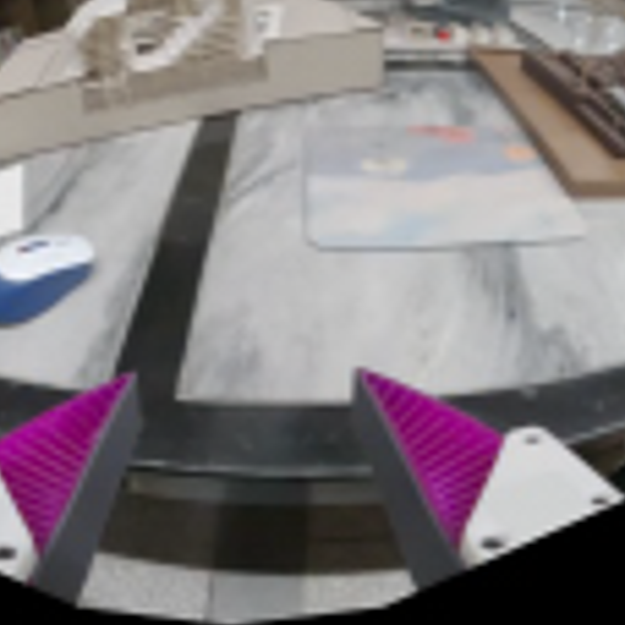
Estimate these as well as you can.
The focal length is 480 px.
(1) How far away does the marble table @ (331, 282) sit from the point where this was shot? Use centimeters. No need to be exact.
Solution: 35 centimeters
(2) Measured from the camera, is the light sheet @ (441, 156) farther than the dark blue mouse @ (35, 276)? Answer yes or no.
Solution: yes
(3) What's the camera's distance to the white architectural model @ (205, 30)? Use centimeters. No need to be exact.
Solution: 48 centimeters
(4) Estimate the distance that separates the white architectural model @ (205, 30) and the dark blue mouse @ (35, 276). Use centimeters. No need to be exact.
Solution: 35 centimeters
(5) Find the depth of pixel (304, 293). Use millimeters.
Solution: 343 millimeters
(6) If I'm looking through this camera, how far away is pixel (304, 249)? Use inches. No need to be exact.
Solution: 15 inches
